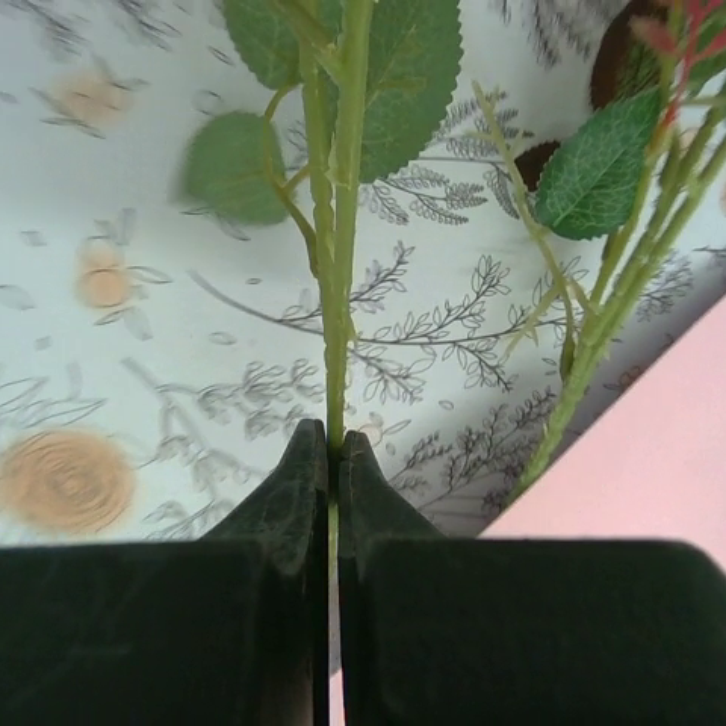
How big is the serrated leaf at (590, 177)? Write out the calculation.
True size ≈ 3.4 cm
Edges: (573, 238), (611, 104)
Size in the image = sqrt((611 - 573)^2 + (238 - 104)^2) = 139 px
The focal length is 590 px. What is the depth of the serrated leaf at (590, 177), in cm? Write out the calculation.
Depth = focal length * true size / size in the image = 590 * 3.4 / 139 = 14.4 cm
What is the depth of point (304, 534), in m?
0.08
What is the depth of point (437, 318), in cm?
18.6
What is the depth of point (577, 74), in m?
0.16
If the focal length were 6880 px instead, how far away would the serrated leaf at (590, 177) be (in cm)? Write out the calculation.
Depth = focal length * true size / size in the image = 6880 * 3.4 / 139 = 168.3 cm
